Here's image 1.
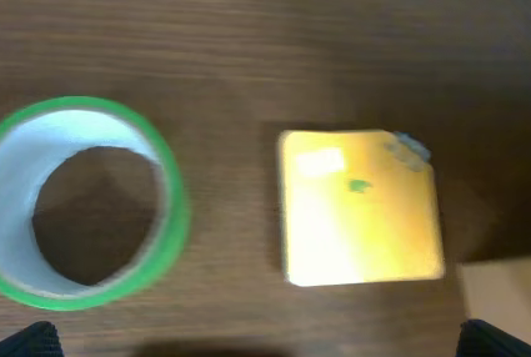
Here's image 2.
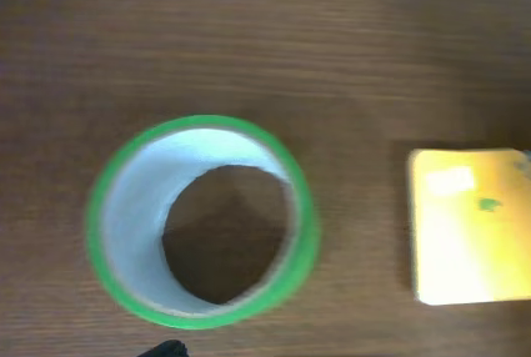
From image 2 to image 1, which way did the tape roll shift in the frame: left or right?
left
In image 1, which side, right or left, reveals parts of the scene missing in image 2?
right
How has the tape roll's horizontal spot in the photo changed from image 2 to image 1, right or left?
left
